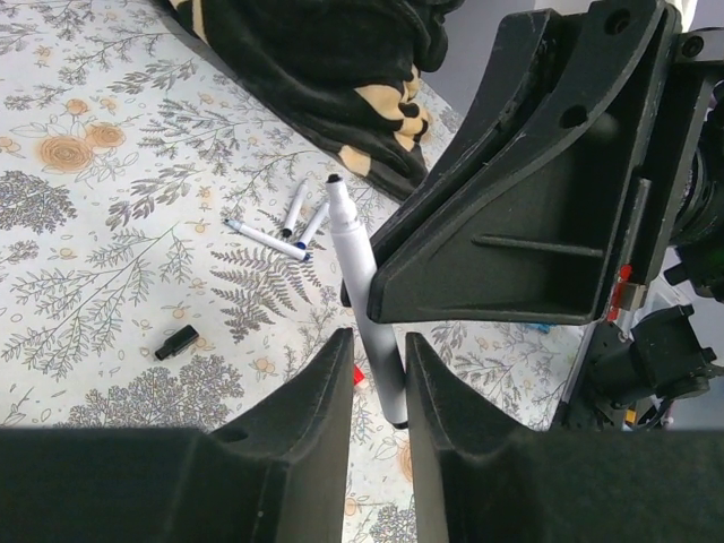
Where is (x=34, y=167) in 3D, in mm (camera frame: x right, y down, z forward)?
(-272, -86, 417)

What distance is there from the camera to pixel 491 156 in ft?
0.499

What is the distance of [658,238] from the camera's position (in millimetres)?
153

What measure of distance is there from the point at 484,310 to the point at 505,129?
0.195ft

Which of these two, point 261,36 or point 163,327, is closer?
point 163,327

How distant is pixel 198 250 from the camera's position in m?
0.442

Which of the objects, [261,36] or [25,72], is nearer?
[25,72]

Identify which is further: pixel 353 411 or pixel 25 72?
pixel 25 72

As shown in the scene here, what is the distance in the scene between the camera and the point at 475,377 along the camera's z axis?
50.7 centimetres

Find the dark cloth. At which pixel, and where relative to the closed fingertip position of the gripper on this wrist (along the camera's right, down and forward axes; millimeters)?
(336, 68), offset (-34, -251, 408)

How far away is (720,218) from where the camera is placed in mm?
220

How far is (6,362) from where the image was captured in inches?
13.32

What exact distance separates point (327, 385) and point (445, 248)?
5.4cm

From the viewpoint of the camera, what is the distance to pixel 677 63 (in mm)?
144

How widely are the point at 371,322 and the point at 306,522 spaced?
0.070 meters

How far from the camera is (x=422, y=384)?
0.323ft

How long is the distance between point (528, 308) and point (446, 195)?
4.4 cm

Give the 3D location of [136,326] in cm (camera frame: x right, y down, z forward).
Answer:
(-17.5, 4.3, 38.7)
